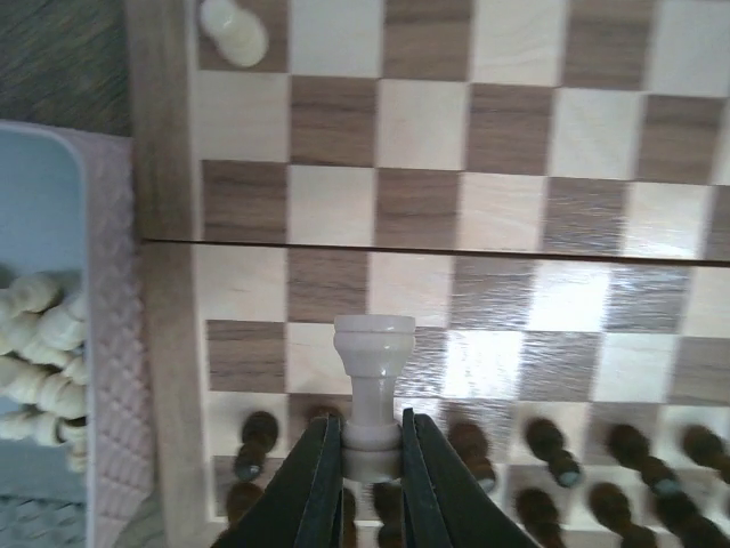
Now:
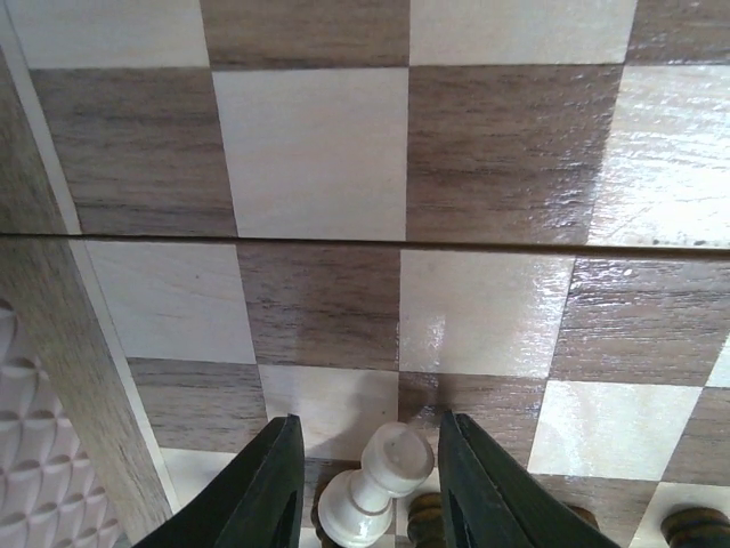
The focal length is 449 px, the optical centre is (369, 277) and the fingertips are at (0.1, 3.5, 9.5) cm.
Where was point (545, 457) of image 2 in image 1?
[449, 385]
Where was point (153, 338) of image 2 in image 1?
[226, 306]
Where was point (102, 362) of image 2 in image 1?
[188, 323]
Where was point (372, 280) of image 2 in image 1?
[356, 268]
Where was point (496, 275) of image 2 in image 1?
[415, 265]
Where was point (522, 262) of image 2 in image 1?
[428, 258]
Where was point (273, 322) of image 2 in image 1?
[300, 293]
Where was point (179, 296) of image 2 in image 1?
[247, 278]
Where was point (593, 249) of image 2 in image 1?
[460, 252]
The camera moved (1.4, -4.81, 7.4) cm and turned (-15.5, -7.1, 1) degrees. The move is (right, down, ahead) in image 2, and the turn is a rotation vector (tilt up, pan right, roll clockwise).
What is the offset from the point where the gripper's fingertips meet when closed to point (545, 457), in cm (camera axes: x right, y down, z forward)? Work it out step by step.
In image 1: (449, 385)
Lens distortion: small
Corrected for the turn = (449, 385) rotated by (15.5, 7.1, -1) degrees = (506, 261)
Disparity in y = 261 - 457 = -196 px
Pixels from centre = 261 - 277 = -16 px
Depth = (focal length * move down - pixels from centre * move ahead) / disparity = (449 * (-4.81) - (-16) * 7.4) / (-196) = (-2159.69 - (-118.4)) / (-196) = -2041.29 / (-196) = 10.4 cm
Right of the camera = (x - centre x) * depth / focal length = (545 - 369) * 10.4 / 449 = 4.1 cm
Down from the camera = (y - centre y) * depth / focal length = (457 - 277) * 10.4 / 449 = 4.2 cm
From the fingertips = (right, down, depth) - fingertips = (4.1, 4.2, 10.4) - (0.1, 3.5, 9.5) = (4.0, 0.7, 0.9) cm
Between the fingers? maybe
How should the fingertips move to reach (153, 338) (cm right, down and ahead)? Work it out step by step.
In image 1: (226, 306)
Lens distortion: small
Corrected for the turn = (226, 306) rotated by (15.5, 7.1, -1) degrees = (283, 186)
Disparity in y = 186 - 338 = -152 px
Pixels from centre = 186 - 277 = -91 px
Depth = (focal length * move down - pixels from centre * move ahead) / disparity = (449 * (-4.81) - (-91) * 7.4) / (-152) = (-2159.69 - (-673.4)) / (-152) = -1486.29 / (-152) = 9.8 cm
Right of the camera = (x - centre x) * depth / focal length = (153 - 369) * 9.8 / 449 = -4.7 cm
Down from the camera = (y - centre y) * depth / focal length = (338 - 277) * 9.8 / 449 = 1.3 cm
From the fingertips = (right, down, depth) - fingertips = (-4.7, 1.3, 9.8) - (0.1, 3.5, 9.5) = (-4.8, -2.2, 0.3) cm
Between the fingers? no
